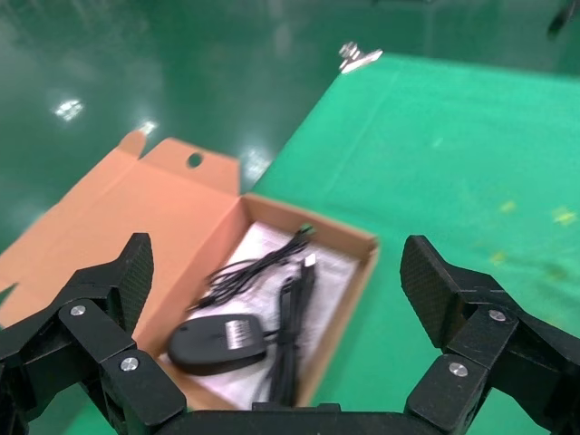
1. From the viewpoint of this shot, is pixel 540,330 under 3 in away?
No.
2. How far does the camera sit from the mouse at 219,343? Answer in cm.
Approximately 39.4 cm.
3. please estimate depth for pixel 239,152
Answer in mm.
596 mm or so.
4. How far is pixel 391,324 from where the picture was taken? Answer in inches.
Looks like 16.3 in.
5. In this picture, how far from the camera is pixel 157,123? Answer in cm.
That's 66.2 cm.
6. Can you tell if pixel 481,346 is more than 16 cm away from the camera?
No.
